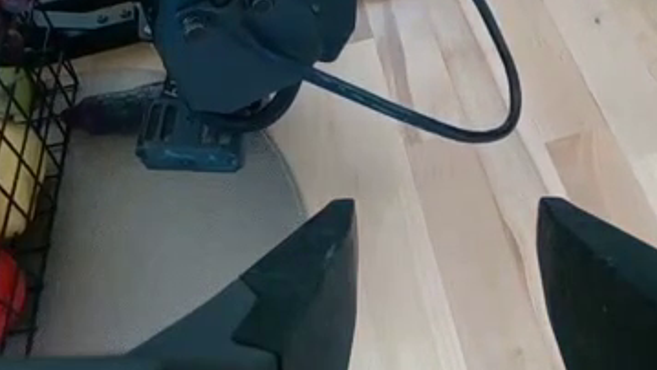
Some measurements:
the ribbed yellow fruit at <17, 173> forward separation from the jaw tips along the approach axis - 24cm
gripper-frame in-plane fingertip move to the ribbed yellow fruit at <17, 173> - left 25cm and down 10cm
